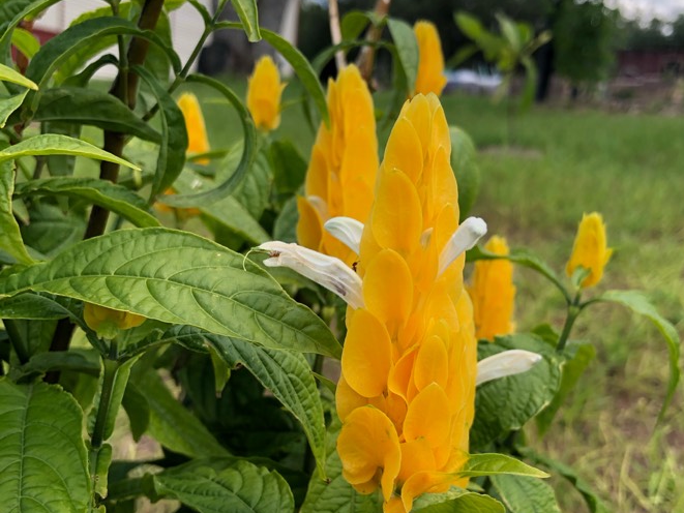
Find the true width of the white tubular flower near (318, 270). Report lengths in mm.
8 millimeters
What distance is the white tubular flower near (318, 270) from the camera at?
[A] 636 millimeters [B] 319 millimeters
[B] 319 millimeters
Tell me the distance from the viewpoint to the yellow flower bract near (408, 328).
[A] 447 millimeters [B] 316 millimeters
[B] 316 millimeters
